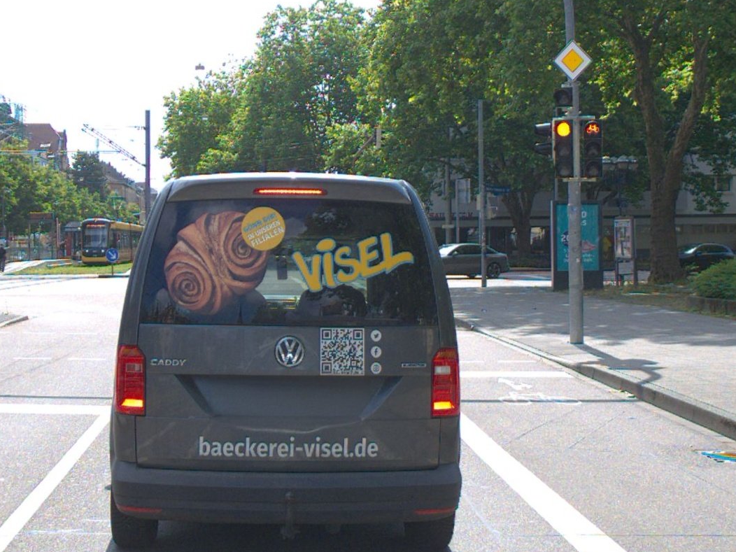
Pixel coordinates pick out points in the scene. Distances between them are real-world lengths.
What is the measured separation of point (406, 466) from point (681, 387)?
22.8ft

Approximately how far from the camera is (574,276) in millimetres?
31393

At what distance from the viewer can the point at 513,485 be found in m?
7.50

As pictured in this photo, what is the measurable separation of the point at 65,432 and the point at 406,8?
107 ft

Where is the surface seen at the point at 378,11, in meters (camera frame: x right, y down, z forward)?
(0.36, -8.78, 39.30)

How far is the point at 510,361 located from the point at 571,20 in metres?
22.1

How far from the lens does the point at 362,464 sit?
4994mm

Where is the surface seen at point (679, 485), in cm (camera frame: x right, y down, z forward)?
(202, 130, 754)

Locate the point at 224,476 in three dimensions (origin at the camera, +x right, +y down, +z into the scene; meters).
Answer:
(-0.63, 0.83, 4.93)

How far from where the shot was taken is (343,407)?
16.9ft

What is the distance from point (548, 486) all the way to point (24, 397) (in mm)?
5644

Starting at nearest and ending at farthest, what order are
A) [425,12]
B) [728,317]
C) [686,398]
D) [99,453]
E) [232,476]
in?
[232,476], [99,453], [686,398], [728,317], [425,12]

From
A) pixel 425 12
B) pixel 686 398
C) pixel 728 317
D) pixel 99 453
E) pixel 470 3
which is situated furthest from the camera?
pixel 425 12

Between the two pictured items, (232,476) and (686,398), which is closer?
(232,476)

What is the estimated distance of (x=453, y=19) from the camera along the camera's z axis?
112 ft

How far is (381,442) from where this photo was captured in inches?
197

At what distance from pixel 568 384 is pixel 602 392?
66 cm

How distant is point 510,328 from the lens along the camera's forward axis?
64.5 ft

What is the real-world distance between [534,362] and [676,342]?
2770 millimetres

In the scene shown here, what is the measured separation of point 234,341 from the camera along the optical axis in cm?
498

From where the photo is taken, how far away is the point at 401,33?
37.1 meters

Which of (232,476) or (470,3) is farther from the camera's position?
(470,3)

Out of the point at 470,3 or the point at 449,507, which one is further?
the point at 470,3
